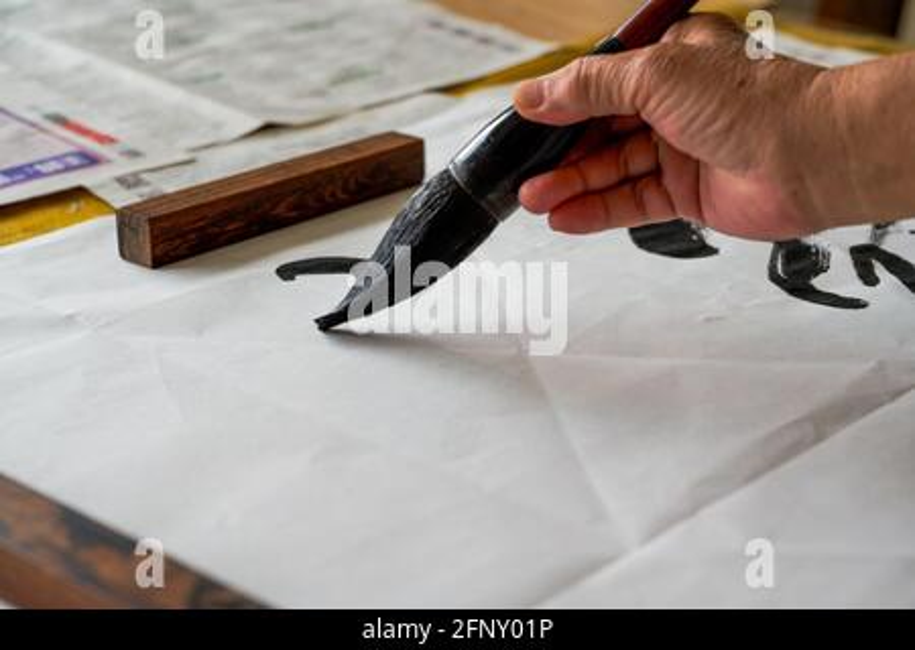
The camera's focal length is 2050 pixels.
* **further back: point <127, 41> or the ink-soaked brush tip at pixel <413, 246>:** point <127, 41>
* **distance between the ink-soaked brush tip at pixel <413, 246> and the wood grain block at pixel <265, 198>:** 14.8 cm
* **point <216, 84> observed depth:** 133.9 cm
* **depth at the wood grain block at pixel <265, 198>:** 109.9 cm
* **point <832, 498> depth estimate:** 88.4 cm
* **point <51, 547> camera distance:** 83.0 cm
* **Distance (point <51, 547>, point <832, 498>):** 33.0 cm
